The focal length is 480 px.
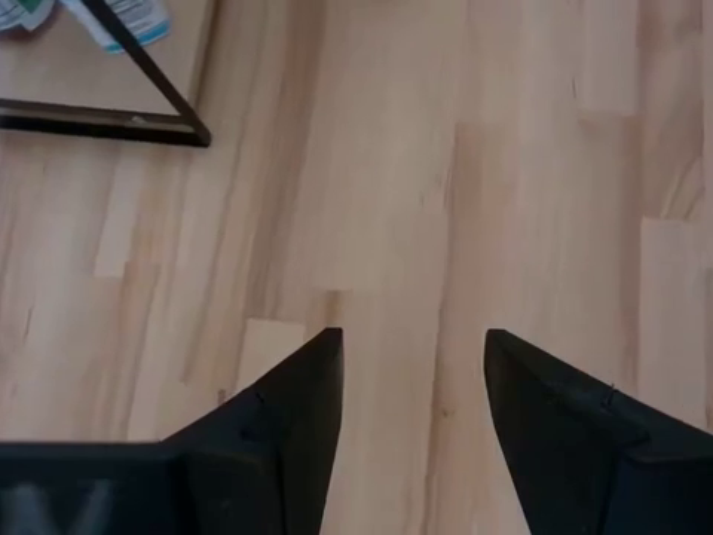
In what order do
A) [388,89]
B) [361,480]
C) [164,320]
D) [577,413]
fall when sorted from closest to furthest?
[577,413] → [361,480] → [164,320] → [388,89]

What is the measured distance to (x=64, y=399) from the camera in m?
0.342

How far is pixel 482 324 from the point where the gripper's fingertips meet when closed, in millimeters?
237

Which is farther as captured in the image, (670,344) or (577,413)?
(670,344)

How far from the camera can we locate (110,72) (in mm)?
336

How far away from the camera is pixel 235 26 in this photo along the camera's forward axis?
0.389 metres

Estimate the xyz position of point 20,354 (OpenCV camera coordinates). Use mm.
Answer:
(-240, 62, 350)

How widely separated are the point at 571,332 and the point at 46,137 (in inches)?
16.51

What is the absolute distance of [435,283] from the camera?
341 millimetres

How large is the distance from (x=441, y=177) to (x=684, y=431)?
0.309 metres

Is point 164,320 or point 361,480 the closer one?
point 361,480

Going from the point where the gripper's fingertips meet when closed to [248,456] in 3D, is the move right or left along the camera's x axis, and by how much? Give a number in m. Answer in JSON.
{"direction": "left", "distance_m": 0.027}

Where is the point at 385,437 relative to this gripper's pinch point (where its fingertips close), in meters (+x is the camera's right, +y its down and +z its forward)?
(0.005, 0.095, 0.215)

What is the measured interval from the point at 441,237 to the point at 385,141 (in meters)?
0.085

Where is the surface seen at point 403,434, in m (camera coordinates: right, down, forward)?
(0.032, 0.113, 0.323)

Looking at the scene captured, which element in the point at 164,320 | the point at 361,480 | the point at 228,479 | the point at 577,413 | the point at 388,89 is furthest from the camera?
the point at 388,89

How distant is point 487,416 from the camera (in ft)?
1.056

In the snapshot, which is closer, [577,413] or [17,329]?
[577,413]

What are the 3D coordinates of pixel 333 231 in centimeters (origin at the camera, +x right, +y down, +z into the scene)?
(-1.6, -2.7, 35.3)

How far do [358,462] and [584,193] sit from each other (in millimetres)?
250

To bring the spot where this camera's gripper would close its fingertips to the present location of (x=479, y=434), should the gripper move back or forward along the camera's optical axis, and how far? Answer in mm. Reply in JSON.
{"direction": "forward", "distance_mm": 211}

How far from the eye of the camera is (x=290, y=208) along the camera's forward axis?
35.8 cm

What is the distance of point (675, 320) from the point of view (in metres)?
0.325

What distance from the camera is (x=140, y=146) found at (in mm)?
375

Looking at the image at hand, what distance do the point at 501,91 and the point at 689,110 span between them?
0.144 m

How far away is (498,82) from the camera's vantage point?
367mm

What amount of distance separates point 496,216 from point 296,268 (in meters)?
0.150
